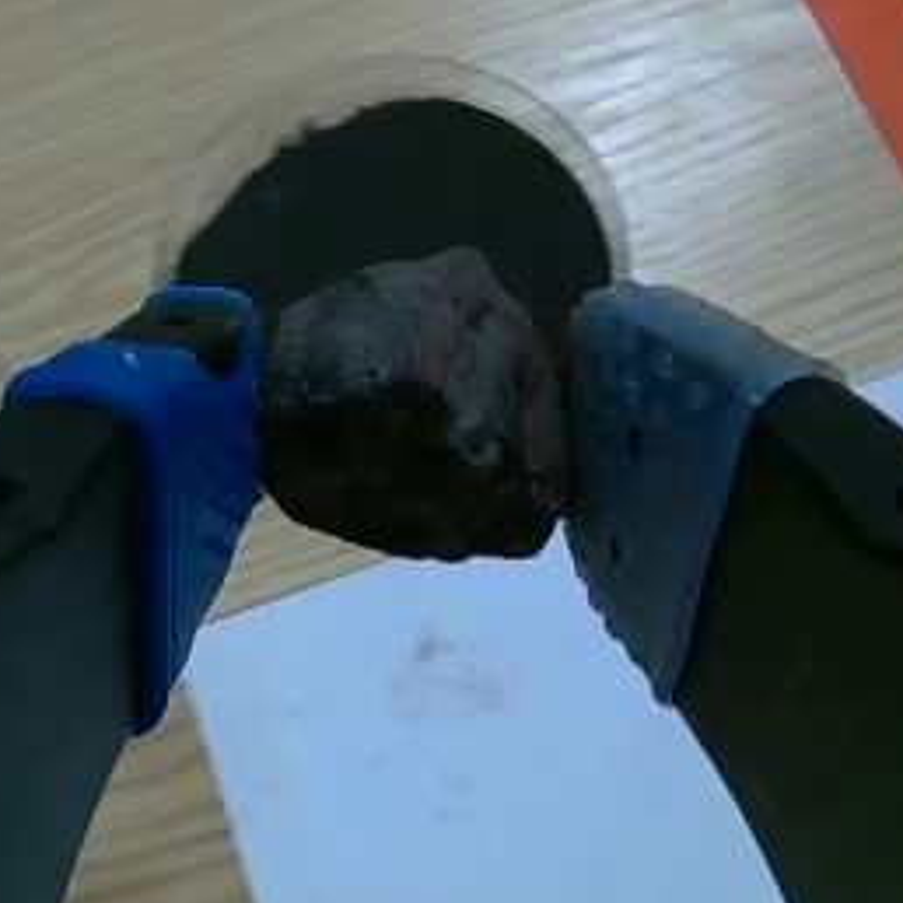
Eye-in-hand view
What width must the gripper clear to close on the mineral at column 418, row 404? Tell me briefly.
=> 31 millimetres
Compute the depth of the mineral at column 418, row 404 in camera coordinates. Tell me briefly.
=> About 129 millimetres from the camera.
